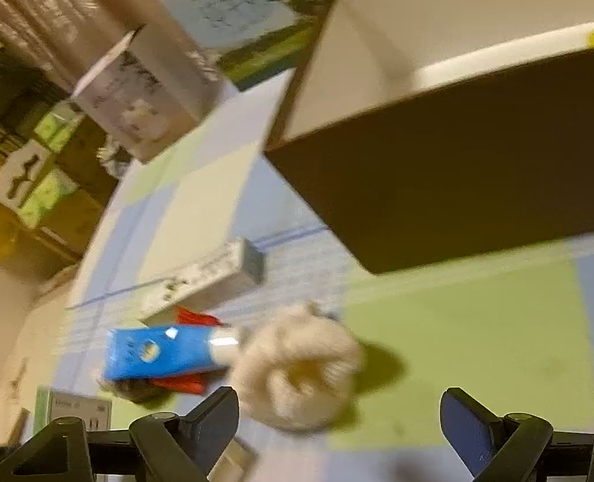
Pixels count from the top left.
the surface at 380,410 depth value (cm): 22.4
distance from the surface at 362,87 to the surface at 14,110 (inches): 75.5
